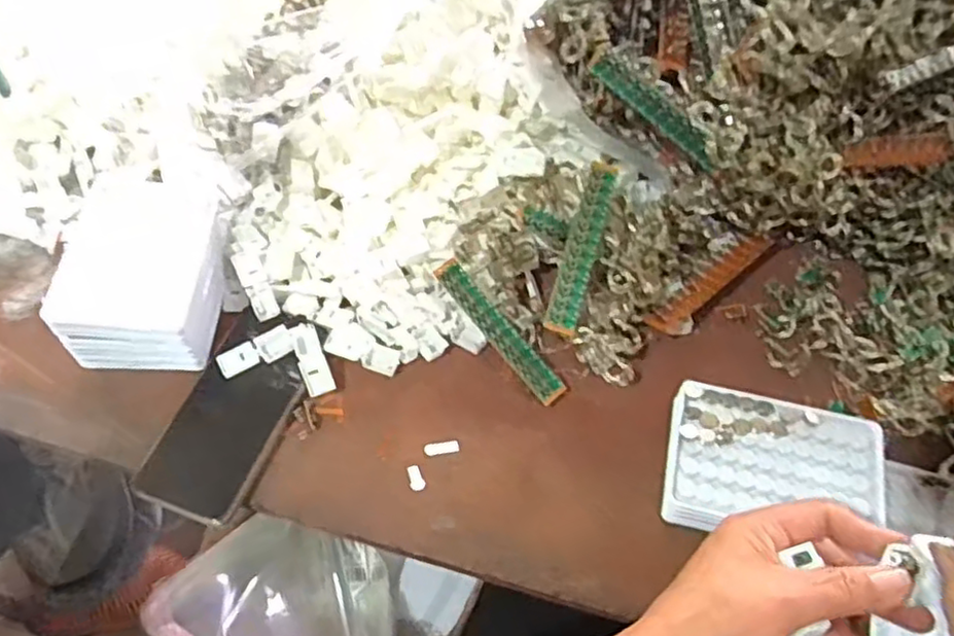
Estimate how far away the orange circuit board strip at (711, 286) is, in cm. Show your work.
Edge pixels: (660, 334), (767, 239)
Physical size: about 10.9 cm
Apparent size = sqrt((767 - 660)^2 + (334 - 239)^2) = 143 px
Focal length: about 710 px
Distance = focal length * physical size / apparent size = 710 * 10.9 / 143 = 54.1 cm
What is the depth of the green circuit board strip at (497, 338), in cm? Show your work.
Edge pixels: (443, 266), (559, 401)
Physical size: about 12.9 cm
Apparent size = sqrt((559 - 443)^2 + (401 - 266)^2) = 178 px
Distance = focal length * physical size / apparent size = 710 * 12.9 / 178 = 51.5 cm
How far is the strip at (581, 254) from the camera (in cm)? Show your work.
Edge pixels: (609, 166), (556, 336)
Physical size: about 12.7 cm
Apparent size = sqrt((609 - 556)^2 + (336 - 166)^2) = 178 px
Distance = focal length * physical size / apparent size = 710 * 12.7 / 178 = 50.7 cm
